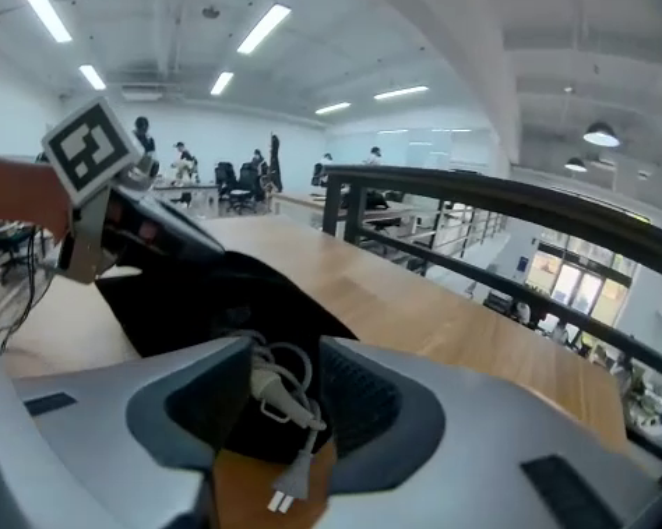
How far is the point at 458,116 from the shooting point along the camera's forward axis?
145.15 inches

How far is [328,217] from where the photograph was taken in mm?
910

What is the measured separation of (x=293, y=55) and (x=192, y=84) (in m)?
2.739

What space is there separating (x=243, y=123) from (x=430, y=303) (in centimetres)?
618.8

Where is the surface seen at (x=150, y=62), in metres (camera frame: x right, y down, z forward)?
(-3.481, -4.080, 2.061)

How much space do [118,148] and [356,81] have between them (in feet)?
20.195

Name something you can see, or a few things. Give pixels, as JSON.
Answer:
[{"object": "coiled white cord", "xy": [275, 398]}]

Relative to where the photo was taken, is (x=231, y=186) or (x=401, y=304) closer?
(x=401, y=304)

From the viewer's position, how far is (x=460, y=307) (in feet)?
1.341

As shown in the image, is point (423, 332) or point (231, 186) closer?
point (423, 332)

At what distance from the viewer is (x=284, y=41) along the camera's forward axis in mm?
2613

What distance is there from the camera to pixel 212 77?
3522mm

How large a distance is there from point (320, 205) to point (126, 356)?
4.363ft

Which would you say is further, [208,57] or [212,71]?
[212,71]

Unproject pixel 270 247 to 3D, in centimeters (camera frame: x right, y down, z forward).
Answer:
(-16.8, -4.5, 56.7)

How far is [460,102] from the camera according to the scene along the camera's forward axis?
139.27 inches

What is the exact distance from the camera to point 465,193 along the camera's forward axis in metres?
0.476

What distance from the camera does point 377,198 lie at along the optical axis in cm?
143.9
